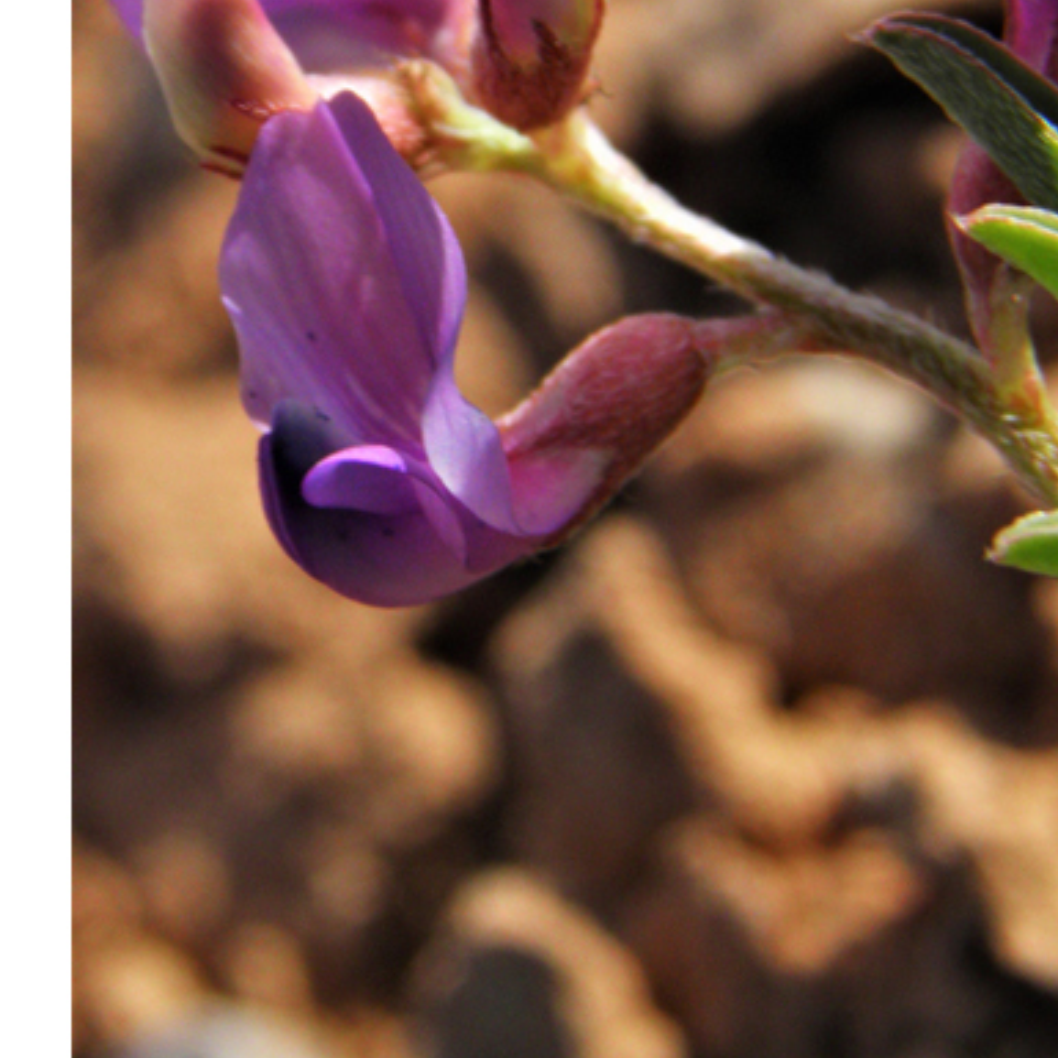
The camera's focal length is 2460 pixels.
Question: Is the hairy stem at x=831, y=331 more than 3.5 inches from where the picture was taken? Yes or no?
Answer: No.

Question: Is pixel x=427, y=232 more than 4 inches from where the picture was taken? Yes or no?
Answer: No.

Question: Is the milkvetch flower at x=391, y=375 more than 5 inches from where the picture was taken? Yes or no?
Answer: No.

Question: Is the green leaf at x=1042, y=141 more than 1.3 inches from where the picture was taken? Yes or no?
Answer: Yes.

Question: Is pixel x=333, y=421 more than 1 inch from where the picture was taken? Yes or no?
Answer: Yes.

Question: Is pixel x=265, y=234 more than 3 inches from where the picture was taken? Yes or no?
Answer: No.

